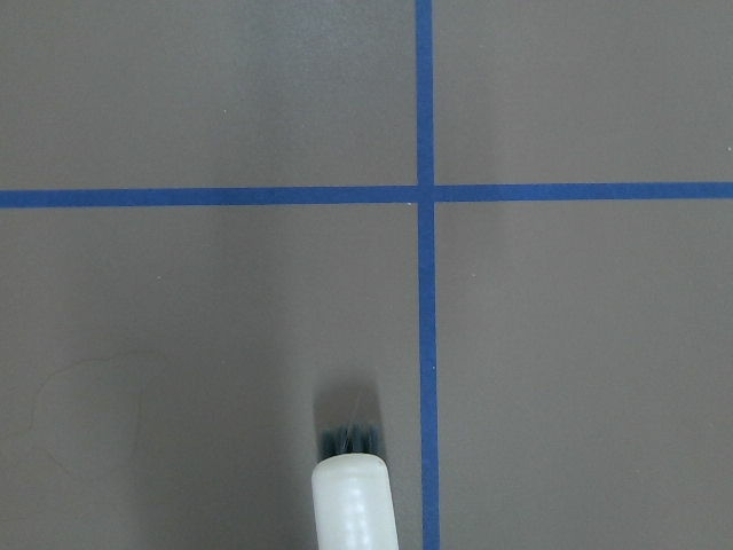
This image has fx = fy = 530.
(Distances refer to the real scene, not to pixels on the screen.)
pixel (x=4, y=305) / pixel (x=651, y=95) distance - 39 centimeters
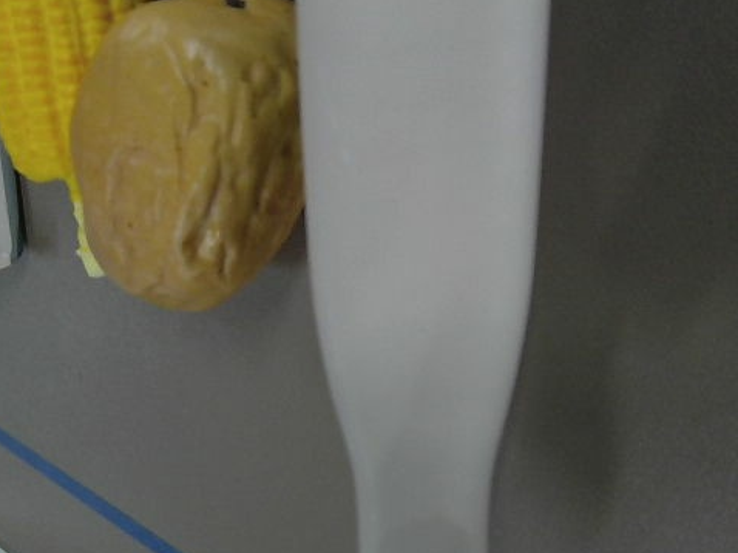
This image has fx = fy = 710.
pixel (x=666, y=541) / pixel (x=445, y=444) distance - 10 centimeters
